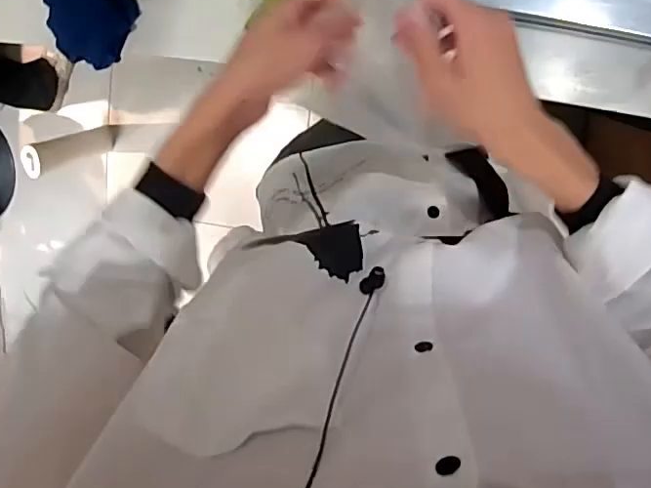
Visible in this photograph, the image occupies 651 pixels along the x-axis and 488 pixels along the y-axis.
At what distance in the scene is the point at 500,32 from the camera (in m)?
0.377

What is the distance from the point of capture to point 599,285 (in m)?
0.402

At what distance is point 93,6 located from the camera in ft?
2.436

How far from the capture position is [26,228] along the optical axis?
1.745 m

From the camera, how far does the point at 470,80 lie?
0.377 meters

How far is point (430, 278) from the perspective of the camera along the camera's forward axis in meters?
0.439

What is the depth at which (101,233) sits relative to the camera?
40.5 centimetres

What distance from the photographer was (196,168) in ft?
1.375
